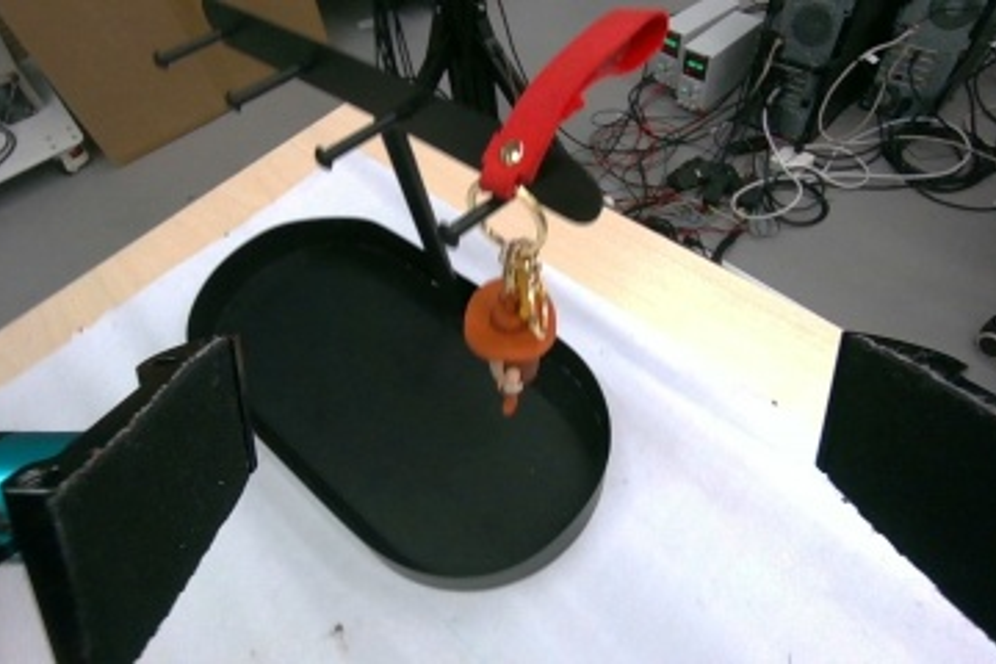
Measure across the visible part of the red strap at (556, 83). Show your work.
Real size ≈ 1.7 cm
Edge pixels: (543, 70), (580, 107)
Size in the image = √((580 − 543)² + (107 − 70)²) = 52 px
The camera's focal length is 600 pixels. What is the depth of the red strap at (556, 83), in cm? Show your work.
Distance = focal length × real size / size in the image = 600 × 1.7 / 52 = 19.6 cm
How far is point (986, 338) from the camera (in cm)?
99.1
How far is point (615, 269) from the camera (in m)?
0.427
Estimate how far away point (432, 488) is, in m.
0.328
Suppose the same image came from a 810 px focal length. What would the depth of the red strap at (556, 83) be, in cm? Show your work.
Distance = focal length × real size / size in the image = 810 × 1.7 / 52 = 26.5 cm
